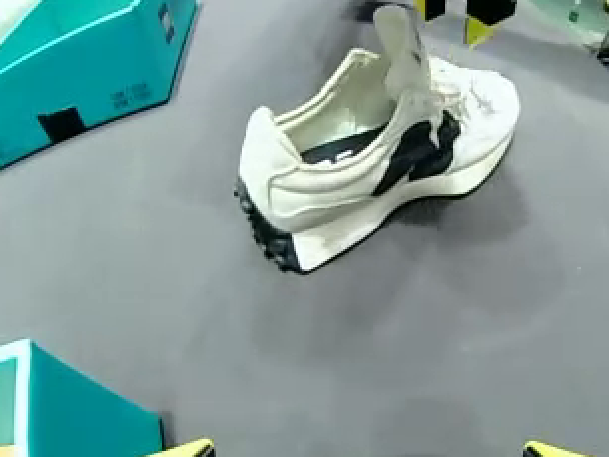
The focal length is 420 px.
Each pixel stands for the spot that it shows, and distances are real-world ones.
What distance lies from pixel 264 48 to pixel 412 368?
47.8 centimetres

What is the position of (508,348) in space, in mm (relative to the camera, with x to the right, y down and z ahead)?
(143, 83, 265)

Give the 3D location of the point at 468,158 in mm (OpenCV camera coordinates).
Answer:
(136, -63, 337)

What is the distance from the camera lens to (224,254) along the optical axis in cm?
35.1

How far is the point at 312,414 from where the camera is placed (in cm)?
26.0

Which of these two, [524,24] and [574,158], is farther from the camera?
[524,24]

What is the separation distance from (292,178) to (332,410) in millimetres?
155

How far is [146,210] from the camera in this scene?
39.9 cm

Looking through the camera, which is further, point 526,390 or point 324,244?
point 324,244

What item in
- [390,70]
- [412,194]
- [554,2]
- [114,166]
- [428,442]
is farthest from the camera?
[554,2]

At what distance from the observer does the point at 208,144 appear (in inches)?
17.50

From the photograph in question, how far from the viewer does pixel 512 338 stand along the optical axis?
0.269 meters

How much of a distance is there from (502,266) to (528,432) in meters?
0.133

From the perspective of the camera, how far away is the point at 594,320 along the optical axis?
0.264 metres

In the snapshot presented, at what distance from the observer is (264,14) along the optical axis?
649 mm

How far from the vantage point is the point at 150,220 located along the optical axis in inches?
15.36

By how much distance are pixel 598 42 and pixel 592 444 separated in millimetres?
2524

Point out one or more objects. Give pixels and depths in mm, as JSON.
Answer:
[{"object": "tongue", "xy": [404, 36], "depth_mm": 292}]
